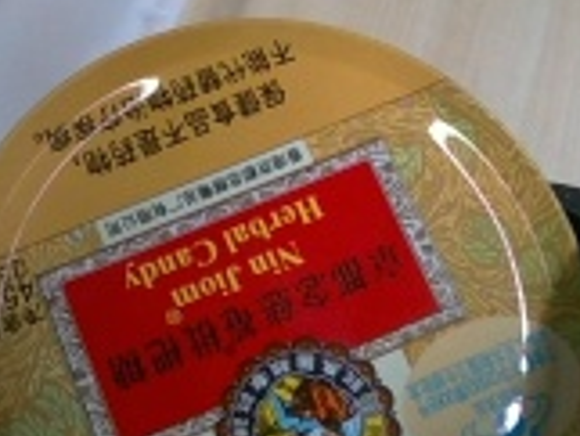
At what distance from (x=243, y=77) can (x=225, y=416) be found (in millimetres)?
34

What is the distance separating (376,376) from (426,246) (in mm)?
14

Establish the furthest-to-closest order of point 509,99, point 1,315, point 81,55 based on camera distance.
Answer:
point 509,99
point 81,55
point 1,315

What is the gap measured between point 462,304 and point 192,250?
1.08 inches

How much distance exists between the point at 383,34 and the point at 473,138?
15.9 centimetres

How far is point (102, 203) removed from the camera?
7.7cm

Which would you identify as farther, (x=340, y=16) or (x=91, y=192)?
(x=340, y=16)

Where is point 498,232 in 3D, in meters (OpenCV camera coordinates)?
(0.021, 0.001, 0.083)

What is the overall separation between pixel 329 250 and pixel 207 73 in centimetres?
2.2

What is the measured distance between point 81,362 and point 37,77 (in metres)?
0.093

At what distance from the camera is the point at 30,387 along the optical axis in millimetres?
74

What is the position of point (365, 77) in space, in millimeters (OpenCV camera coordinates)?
(8, -15, 83)

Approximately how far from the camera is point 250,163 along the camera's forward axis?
80 mm

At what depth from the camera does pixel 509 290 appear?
3.25 inches

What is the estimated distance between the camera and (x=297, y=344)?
7.8 centimetres

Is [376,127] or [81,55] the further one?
[81,55]

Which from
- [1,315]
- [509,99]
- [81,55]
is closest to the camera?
[1,315]

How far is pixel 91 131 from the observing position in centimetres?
7.8

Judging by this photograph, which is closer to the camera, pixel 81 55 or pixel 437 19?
pixel 81 55

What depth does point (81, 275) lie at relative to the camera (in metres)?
0.076

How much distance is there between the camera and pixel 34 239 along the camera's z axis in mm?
76

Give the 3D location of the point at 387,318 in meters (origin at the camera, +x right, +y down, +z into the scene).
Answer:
(0.009, 0.010, 0.080)

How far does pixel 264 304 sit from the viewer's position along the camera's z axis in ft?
0.255
